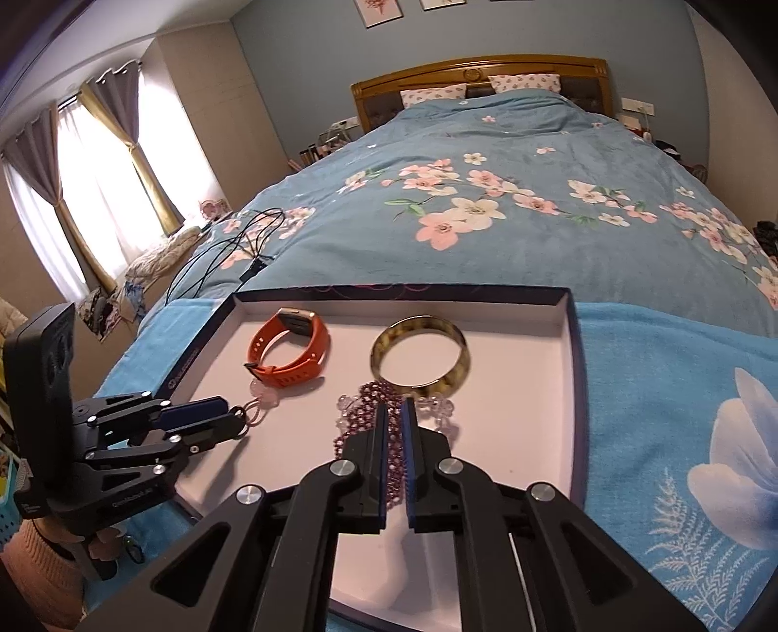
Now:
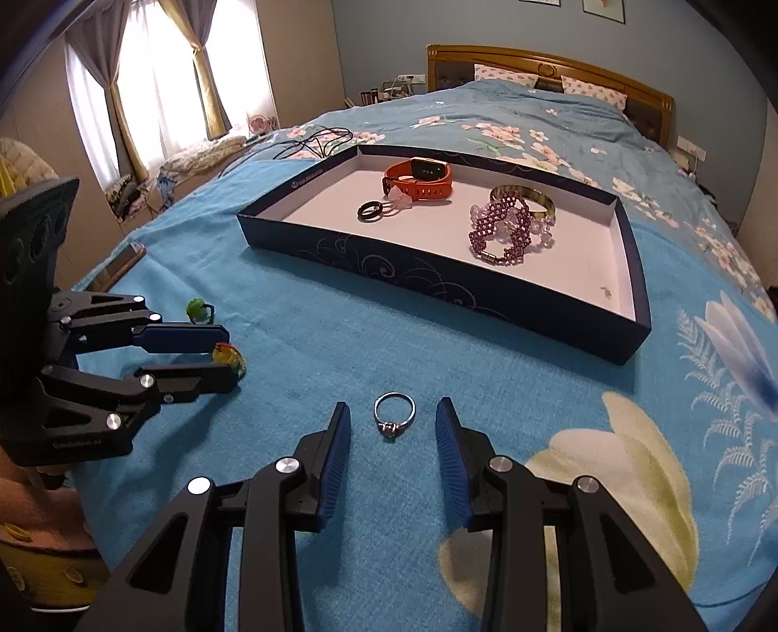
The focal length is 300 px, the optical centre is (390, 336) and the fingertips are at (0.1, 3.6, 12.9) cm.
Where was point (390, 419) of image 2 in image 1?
out of view
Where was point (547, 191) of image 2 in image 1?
[457, 312]
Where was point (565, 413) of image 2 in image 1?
out of view
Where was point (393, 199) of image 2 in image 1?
[258, 393]
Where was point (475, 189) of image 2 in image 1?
[362, 334]
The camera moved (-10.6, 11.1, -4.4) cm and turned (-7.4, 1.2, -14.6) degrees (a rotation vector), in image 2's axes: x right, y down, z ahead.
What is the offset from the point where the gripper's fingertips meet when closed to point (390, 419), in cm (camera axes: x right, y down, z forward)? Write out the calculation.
Match in image 1: out of view, so can't triangulate
Estimated depth: about 12.8 cm
Right of the camera: about 0.0 cm
Down from the camera: about 3.7 cm
From the fingertips = (right, down, depth) - fingertips = (0.0, 3.7, 12.8) - (0.1, 3.6, 12.9) = (-0.1, 0.1, -0.1) cm
Is that point where the fingertips would close? yes
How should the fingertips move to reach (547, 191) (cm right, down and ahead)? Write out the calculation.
Match in image 1: (457, 312)
Lens distortion: too large to triangulate
Estimated depth: about 23.7 cm
Right of the camera: about 15.3 cm
Down from the camera: about -14.2 cm
From the fingertips = (right, down, depth) - fingertips = (15.3, -14.2, 23.7) - (0.1, 3.6, 12.9) = (15.2, -17.8, 10.8) cm
Is that point where the fingertips would close? no
